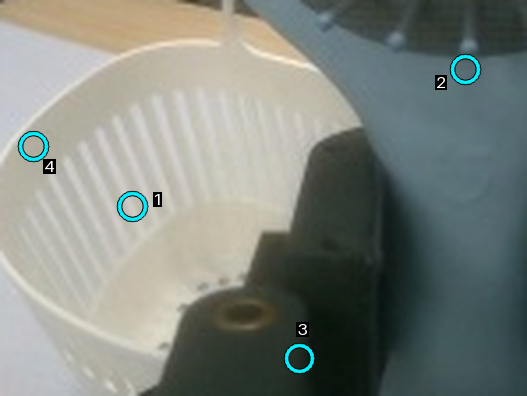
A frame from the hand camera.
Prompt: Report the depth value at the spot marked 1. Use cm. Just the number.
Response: 29.7

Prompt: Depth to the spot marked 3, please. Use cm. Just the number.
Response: 6.7

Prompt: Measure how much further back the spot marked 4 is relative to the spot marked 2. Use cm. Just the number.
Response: 17.4

